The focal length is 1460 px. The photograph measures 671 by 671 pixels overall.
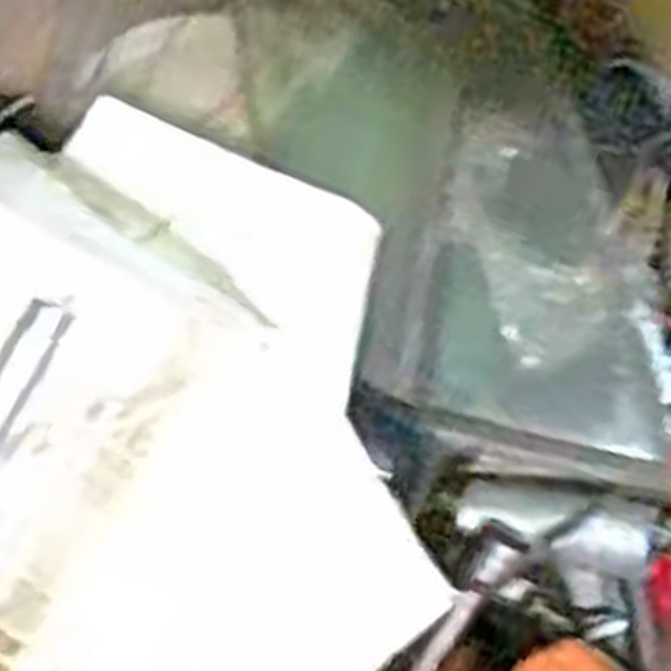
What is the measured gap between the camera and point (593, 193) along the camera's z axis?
2.893 feet

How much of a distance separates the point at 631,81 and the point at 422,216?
18.0 cm

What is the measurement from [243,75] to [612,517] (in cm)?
38.9

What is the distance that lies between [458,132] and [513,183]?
0.05 m

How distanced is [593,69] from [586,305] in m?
0.17

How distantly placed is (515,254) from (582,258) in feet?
0.14

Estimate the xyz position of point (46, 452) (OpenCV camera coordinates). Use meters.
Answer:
(-0.148, 0.060, 0.760)

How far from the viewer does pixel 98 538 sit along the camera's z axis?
2.505ft

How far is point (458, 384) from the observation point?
90.3 cm

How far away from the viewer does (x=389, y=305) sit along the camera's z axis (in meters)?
0.89

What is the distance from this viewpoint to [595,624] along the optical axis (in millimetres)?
996

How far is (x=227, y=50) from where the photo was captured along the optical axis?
1.01 meters

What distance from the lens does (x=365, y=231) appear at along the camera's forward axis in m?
0.75

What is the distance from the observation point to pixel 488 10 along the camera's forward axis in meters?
0.92

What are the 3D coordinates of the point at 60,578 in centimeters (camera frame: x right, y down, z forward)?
(-14.1, 12.5, 76.3)

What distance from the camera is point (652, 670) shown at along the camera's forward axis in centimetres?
95.4

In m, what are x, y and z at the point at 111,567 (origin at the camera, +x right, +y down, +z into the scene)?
(-0.115, 0.120, 0.765)
